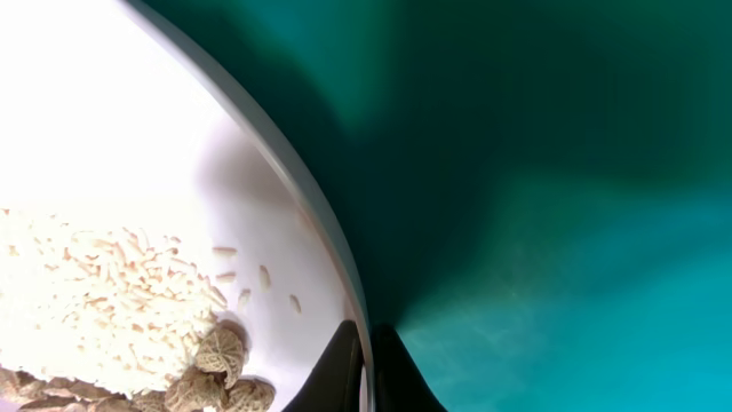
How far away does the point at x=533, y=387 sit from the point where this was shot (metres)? approximately 0.101 metres
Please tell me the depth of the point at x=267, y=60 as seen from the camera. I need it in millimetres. approximately 72 millimetres
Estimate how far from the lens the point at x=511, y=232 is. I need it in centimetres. approximately 7.9 centimetres
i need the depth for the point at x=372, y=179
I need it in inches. approximately 3.2 inches
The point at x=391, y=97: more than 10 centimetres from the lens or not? no
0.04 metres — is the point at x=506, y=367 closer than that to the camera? no
